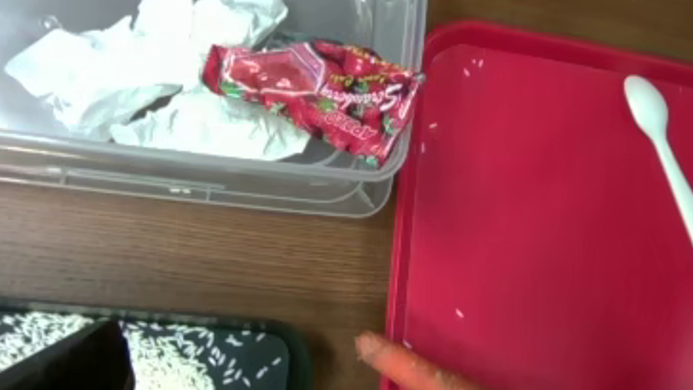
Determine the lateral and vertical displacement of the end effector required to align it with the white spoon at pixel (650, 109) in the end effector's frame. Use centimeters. 16.9 cm to the right; 12.7 cm down
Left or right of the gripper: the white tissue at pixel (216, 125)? Left
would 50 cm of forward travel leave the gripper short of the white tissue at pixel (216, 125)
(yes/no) No
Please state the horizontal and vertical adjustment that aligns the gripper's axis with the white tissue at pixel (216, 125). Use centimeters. 13.6 cm to the left; 9.2 cm down
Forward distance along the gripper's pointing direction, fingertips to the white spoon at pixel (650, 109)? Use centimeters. Around 37.9 cm
